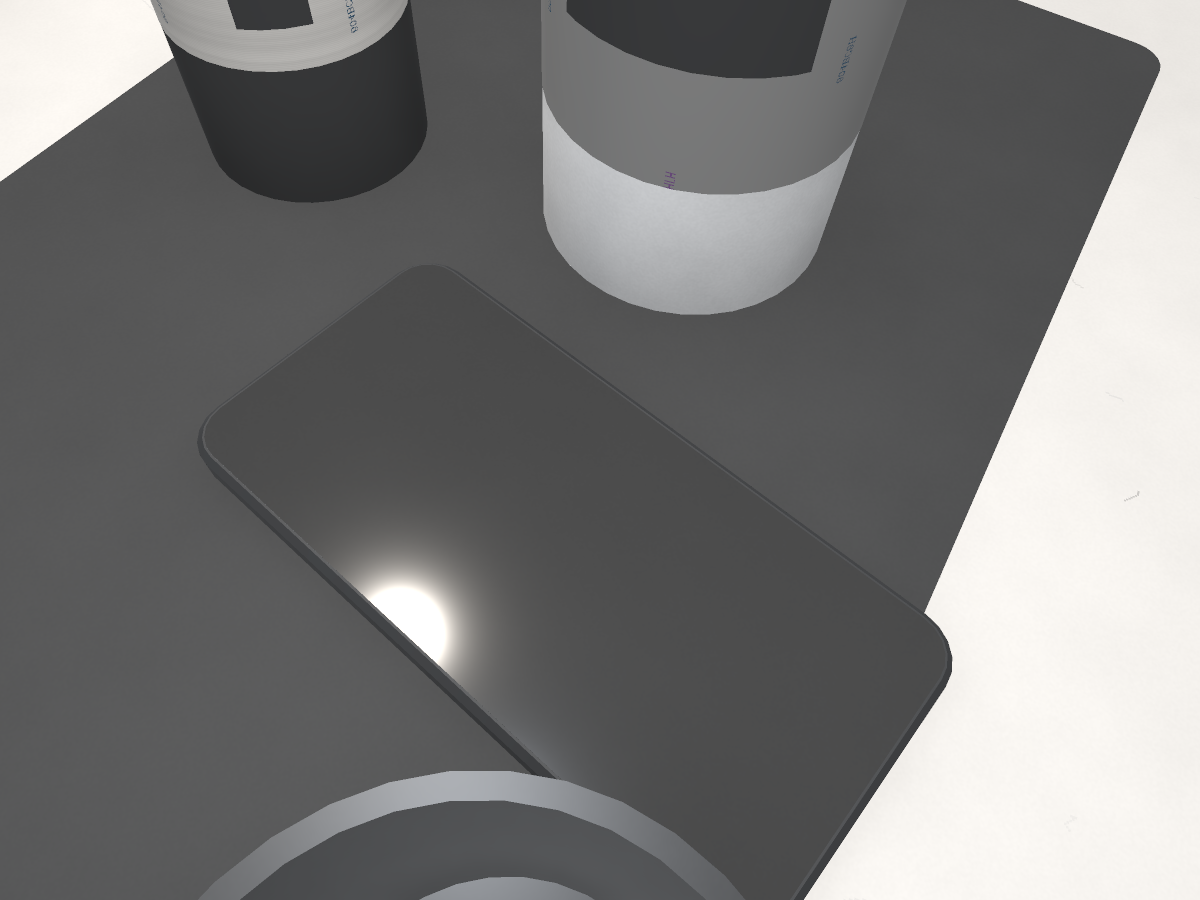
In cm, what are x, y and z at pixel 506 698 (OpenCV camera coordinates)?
(-1.7, 4.6, 16.8)

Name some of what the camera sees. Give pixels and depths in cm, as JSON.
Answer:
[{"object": "phone", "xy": [584, 576], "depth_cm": 18.1}]

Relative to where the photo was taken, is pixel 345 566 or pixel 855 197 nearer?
pixel 345 566

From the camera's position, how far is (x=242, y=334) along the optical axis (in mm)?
218

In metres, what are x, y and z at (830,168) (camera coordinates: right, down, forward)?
(0.051, -0.062, 0.201)

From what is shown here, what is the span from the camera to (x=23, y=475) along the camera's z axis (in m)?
0.20

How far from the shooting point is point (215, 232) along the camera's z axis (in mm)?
234

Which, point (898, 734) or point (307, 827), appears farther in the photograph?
point (898, 734)

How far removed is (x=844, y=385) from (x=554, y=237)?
0.08 metres

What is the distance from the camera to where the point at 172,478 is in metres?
0.20

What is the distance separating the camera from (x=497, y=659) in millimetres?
172

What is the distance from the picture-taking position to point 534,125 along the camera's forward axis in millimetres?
261

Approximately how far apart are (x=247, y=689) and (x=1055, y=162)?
25.4cm

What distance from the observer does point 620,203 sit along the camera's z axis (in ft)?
0.67

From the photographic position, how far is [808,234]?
0.719 ft

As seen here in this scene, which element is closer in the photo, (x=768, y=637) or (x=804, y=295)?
(x=768, y=637)

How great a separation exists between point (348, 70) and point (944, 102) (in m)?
0.17

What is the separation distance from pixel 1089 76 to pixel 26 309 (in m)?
0.31
